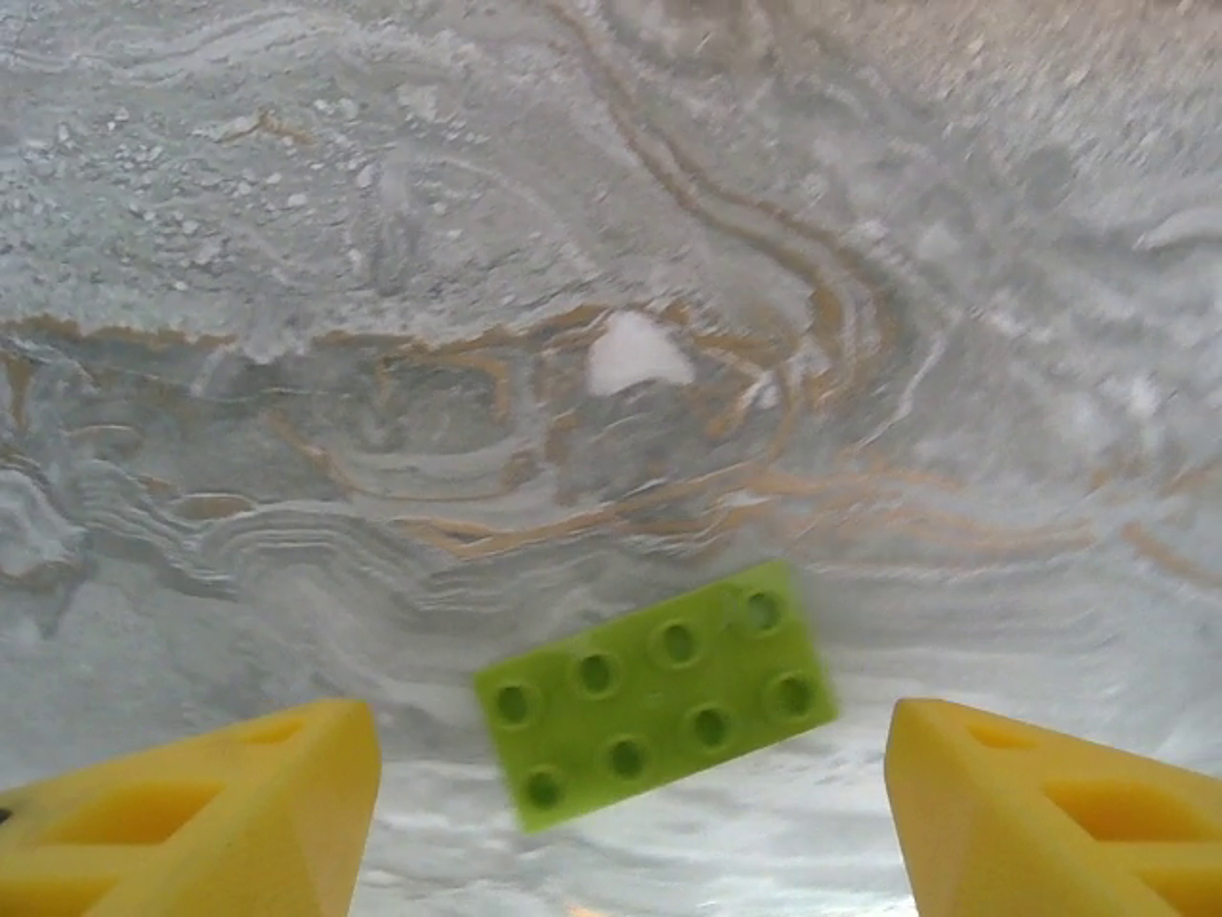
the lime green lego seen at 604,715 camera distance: 5 inches
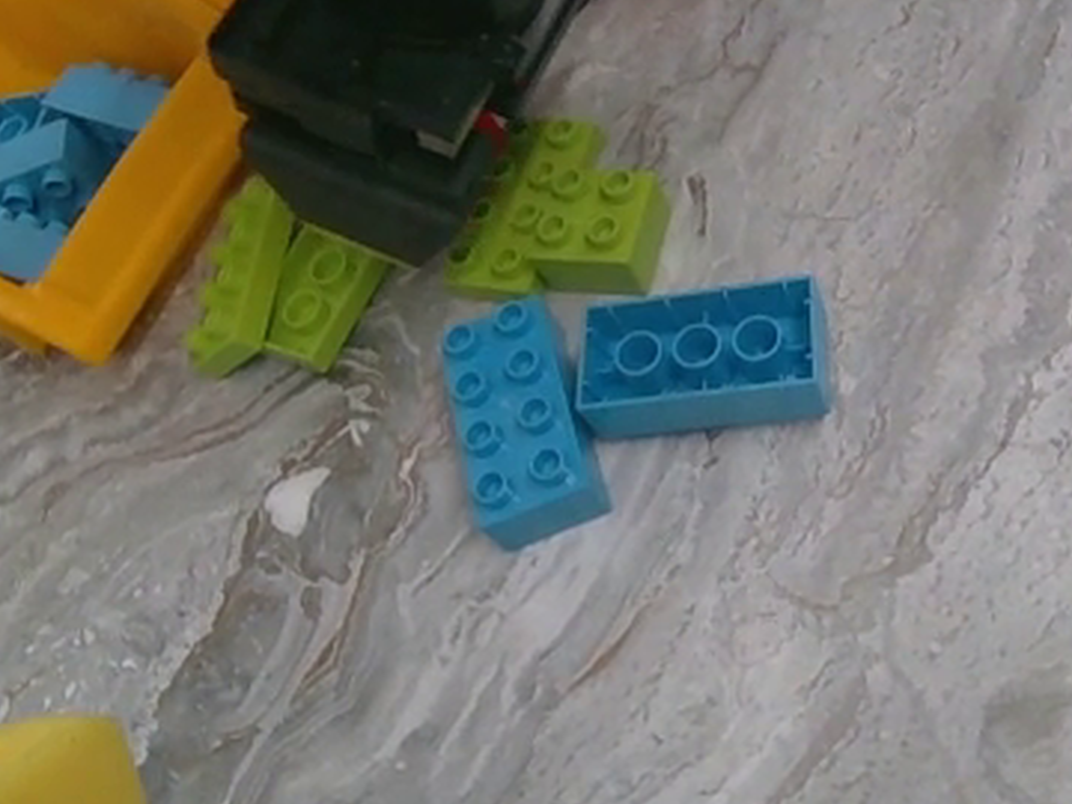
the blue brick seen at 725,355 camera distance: 12 inches
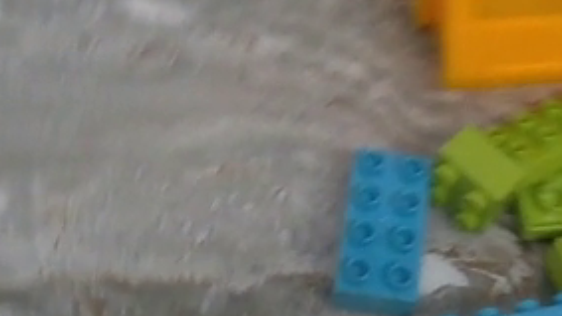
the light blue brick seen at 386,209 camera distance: 12 inches
